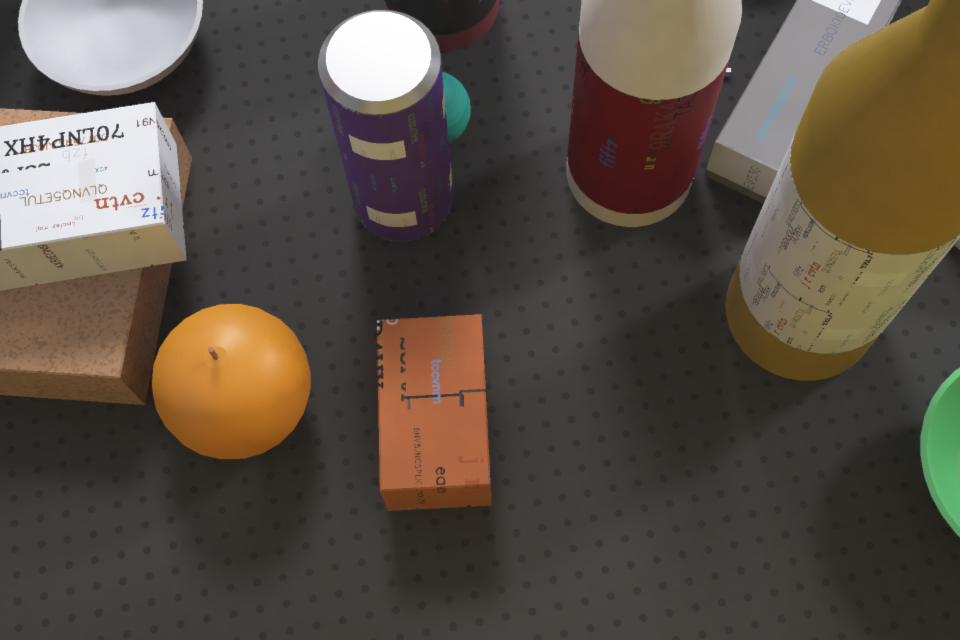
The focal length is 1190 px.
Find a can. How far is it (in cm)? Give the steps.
Pixel: (389, 121)
Endpoints: (336, 139), (445, 112)
Size in pixels = √((445 - 336)² + (139 - 112)²) = 112 px
Real size ≈ 5.1 cm
Distance = focal length · real size / size in pixels = 1190 · 5.1 / 112 = 54.2 cm
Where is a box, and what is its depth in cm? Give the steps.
Pixel: (432, 413)
Endpoints: (426, 317), (436, 507)
Size in pixels = √((436 - 426)² + (507 - 317)²) = 190 px
Real size ≈ 8.9 cm
Distance = focal length · real size / size in pixels = 1190 · 8.9 / 190 = 55.7 cm
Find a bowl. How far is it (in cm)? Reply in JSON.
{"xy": [108, 41], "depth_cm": 67.0}
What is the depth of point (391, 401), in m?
0.549
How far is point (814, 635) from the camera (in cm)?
54.6
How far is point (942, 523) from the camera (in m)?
0.564
